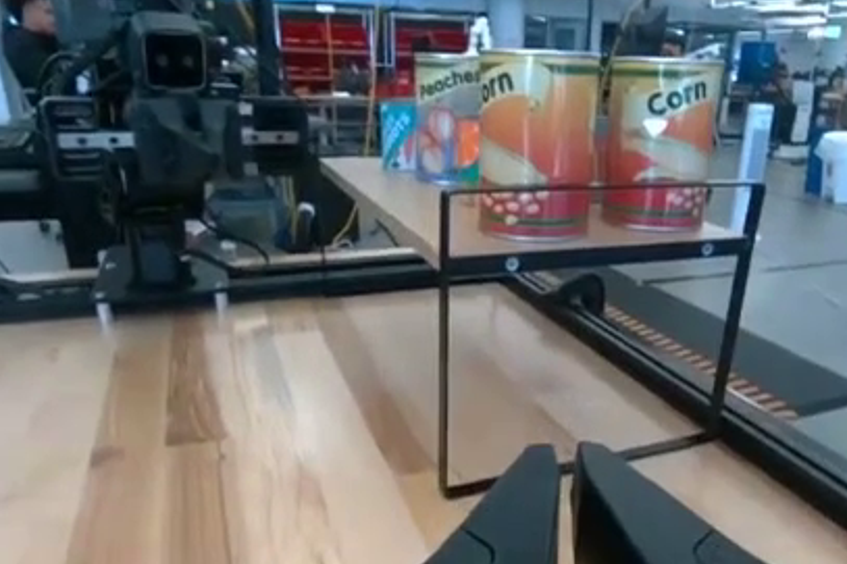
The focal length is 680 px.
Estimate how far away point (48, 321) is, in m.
0.633
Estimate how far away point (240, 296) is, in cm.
69.9
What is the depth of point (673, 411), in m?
0.515
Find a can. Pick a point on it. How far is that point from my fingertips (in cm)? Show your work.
Where the fingertips would meet: at (562, 479), depth ≈ 10.9 cm
Can: at (540, 84), depth ≈ 35.4 cm
Forward = object depth − fingertip depth = 35.4 − 10.9 = 24.5 cm
Right of the fingertips ≈ 1.2 cm
Down from the fingertips ≈ -16.5 cm
Distance = √(forward² + right² + down²) = √(24.5² + 1.2² + (-16.5)²) = 29.6 cm
